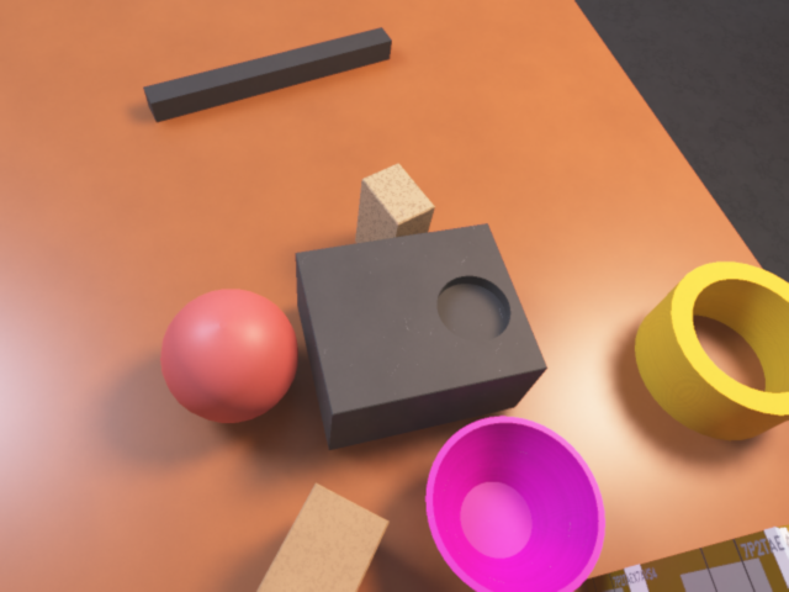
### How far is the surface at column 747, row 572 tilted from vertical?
0°

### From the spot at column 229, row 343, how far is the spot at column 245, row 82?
10 in

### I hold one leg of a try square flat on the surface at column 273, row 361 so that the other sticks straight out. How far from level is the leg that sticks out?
39°

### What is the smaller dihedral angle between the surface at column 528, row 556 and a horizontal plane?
55°

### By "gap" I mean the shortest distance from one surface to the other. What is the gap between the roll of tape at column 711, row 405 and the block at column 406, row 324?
4 in

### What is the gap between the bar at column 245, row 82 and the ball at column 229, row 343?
7 in

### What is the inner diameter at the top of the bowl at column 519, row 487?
3 in

